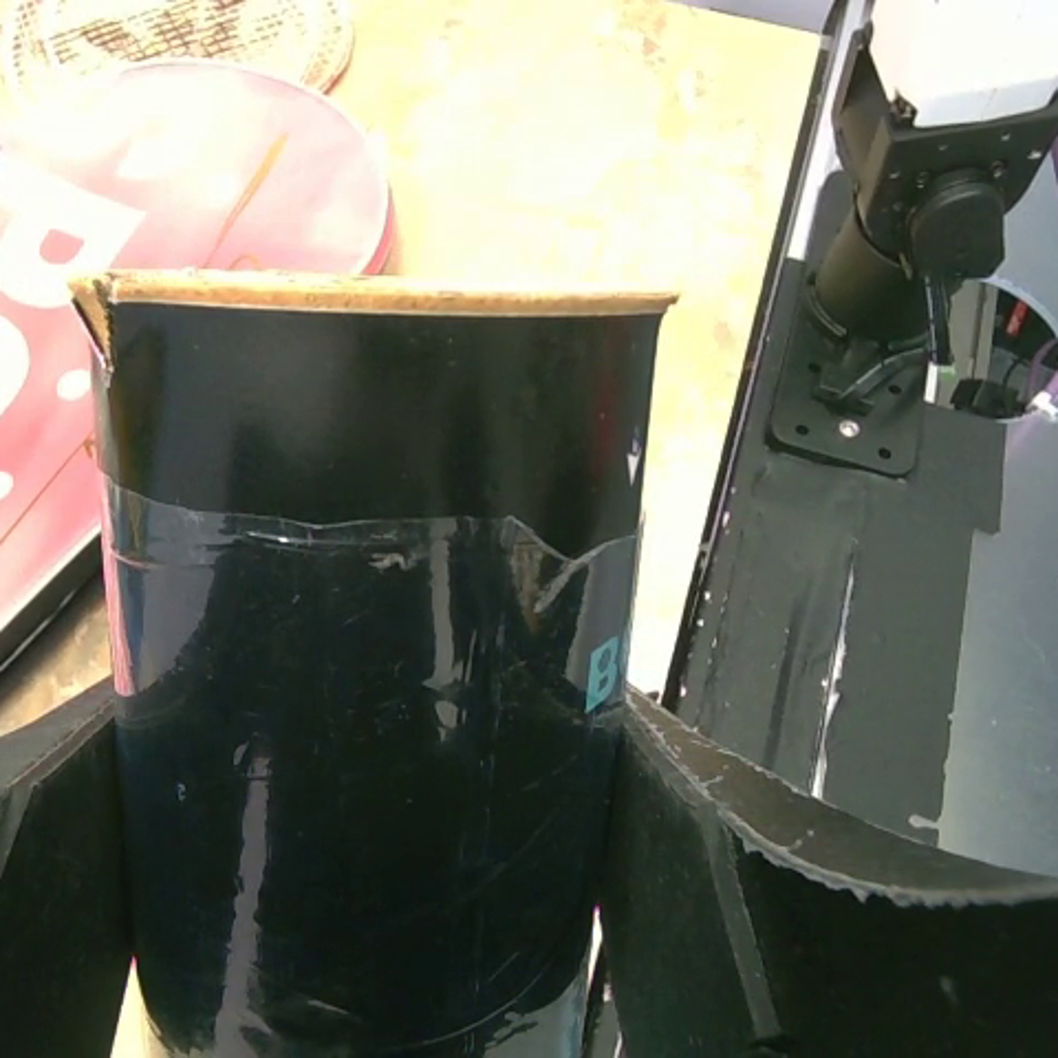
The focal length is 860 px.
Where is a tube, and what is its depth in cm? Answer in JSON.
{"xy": [375, 662], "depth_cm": 8.5}
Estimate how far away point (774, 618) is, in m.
0.386
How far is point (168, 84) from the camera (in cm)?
49.3
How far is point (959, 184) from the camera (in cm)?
33.4
